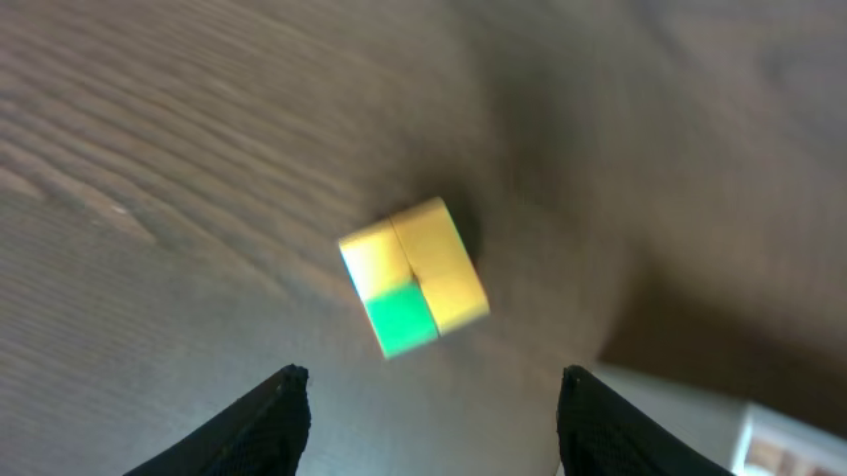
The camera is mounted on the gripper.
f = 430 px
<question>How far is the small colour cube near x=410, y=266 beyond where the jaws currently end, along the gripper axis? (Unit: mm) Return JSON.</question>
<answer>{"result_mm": 87}</answer>
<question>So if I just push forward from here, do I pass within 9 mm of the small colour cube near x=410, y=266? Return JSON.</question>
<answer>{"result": false}</answer>
